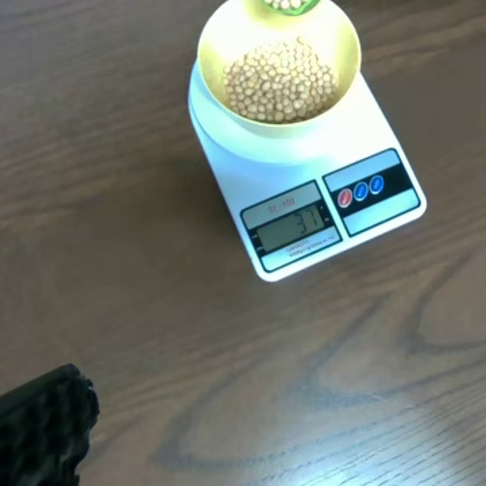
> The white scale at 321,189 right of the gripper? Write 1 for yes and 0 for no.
1
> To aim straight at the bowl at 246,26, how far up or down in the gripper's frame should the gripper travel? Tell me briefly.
Roughly 2.9 in up.
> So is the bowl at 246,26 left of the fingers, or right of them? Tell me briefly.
From what I can see, left.
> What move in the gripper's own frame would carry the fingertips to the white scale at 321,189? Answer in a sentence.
Move 0.5 in right, 1.8 in down and 10.6 in forward.
